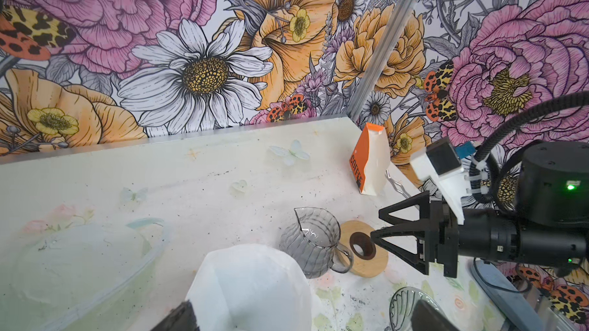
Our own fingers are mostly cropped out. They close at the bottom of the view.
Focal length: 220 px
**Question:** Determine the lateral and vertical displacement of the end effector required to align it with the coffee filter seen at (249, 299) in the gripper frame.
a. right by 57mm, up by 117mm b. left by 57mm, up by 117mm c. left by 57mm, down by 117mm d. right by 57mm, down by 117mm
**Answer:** c

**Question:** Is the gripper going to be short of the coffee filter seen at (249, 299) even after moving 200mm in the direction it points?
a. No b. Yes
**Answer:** a

